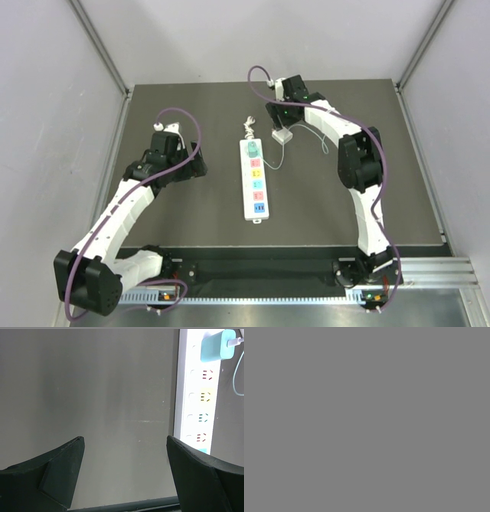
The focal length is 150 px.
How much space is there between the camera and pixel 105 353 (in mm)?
254

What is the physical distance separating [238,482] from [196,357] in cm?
26.9

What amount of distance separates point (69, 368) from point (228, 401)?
0.349 metres

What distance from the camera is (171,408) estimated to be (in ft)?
1.009

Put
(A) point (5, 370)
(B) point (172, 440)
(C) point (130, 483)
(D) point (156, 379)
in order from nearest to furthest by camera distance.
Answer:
(B) point (172, 440) → (A) point (5, 370) → (D) point (156, 379) → (C) point (130, 483)

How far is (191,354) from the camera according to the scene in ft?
0.865

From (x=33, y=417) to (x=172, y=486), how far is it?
1.076 feet

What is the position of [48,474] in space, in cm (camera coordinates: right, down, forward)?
(-4.2, 3.0, 8.2)

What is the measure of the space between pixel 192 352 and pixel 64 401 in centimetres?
24.1

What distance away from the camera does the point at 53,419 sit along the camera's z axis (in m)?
0.254

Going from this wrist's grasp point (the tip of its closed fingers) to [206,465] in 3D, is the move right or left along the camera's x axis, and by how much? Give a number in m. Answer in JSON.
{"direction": "right", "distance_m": 0.042}

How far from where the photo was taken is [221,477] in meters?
0.062

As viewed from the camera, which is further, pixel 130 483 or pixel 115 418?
pixel 130 483

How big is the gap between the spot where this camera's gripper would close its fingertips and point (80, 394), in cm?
14.7

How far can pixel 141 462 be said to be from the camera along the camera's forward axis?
12.35 inches

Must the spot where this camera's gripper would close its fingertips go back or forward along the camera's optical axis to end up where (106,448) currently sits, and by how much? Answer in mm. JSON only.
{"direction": "forward", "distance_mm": 139}

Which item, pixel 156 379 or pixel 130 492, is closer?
pixel 156 379

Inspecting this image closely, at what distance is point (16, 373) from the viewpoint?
0.228m

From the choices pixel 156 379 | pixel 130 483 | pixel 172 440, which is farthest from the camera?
pixel 130 483

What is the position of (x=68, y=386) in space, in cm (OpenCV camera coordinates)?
(-9.3, -5.8, 25.0)

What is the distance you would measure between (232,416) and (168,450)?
1.012 ft

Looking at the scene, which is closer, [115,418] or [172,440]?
[172,440]

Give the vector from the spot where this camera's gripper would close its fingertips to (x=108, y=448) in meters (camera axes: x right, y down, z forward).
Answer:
(-0.030, 0.034, 0.140)

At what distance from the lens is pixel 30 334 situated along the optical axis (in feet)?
0.730

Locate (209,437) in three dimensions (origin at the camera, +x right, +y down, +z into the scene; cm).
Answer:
(18.0, 3.5, 31.0)

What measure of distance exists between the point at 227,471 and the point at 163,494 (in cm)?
32.4

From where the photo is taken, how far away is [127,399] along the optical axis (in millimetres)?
280
